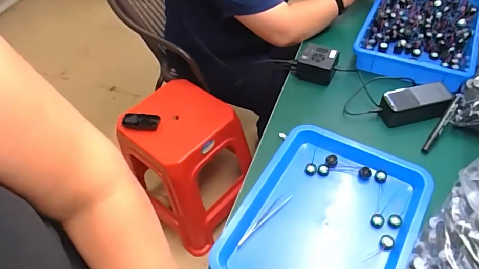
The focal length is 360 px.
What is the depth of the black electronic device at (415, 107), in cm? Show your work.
Opposite edges: (378, 112), (453, 95)
Real span ~ 15.2 cm
Apparent span = sqrt((453 - 378)**2 + (112 - 95)**2) = 77 px
Depth = focal length * real span / apparent span = 360 * 15.2 / 77 = 71.1 cm
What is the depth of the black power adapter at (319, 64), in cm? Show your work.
Opposite edges: (297, 59), (335, 70)
Real span ~ 9.0 cm
Apparent span = sqrt((335 - 297)**2 + (70 - 59)**2) = 40 px
Depth = focal length * real span / apparent span = 360 * 9.0 / 40 = 81.0 cm
